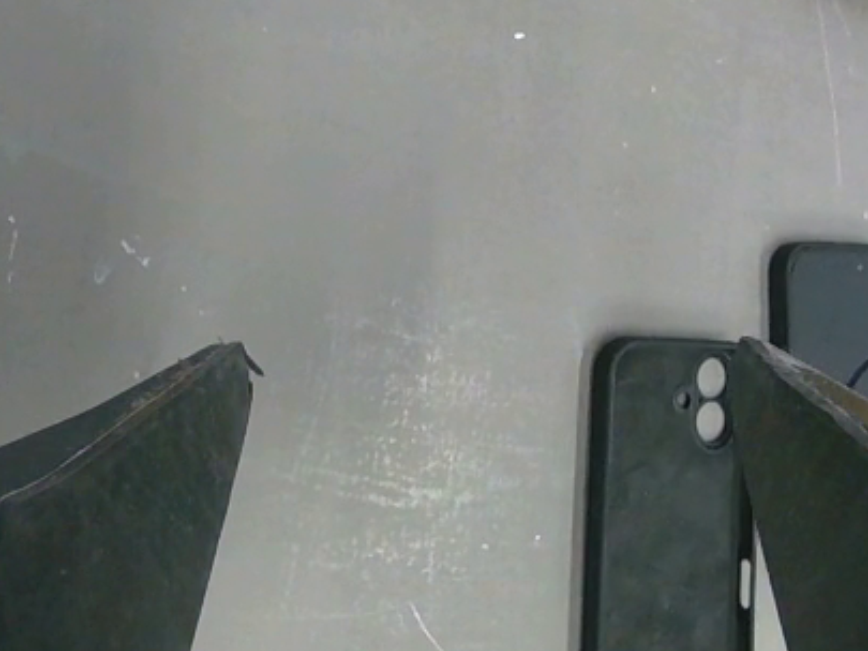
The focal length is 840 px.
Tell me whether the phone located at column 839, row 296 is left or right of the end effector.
right
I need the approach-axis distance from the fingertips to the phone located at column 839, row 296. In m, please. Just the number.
0.143
